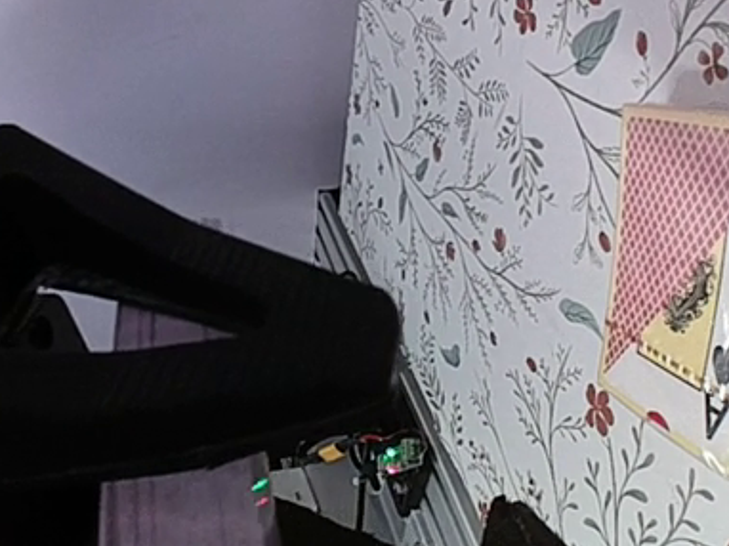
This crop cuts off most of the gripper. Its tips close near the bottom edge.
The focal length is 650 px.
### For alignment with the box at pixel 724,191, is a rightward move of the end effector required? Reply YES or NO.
YES

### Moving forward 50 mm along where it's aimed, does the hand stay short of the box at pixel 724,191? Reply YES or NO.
YES

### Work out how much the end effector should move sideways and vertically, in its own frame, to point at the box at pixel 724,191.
right by 100 mm, then up by 32 mm

